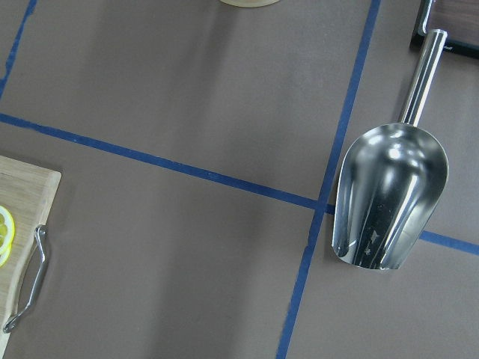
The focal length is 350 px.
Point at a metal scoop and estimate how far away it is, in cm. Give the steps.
Location: (394, 170)
Endpoints: (366, 132), (447, 172)
Span in pixels = sqrt((447 - 366)^2 + (172 - 132)^2) = 90 px
Actual span: about 8.3 cm
Distance = focal length * actual span / span in pixels = 350 * 8.3 / 90 = 32.3 cm
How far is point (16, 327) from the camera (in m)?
0.38
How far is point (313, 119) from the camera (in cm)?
37.9
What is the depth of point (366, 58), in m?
0.38
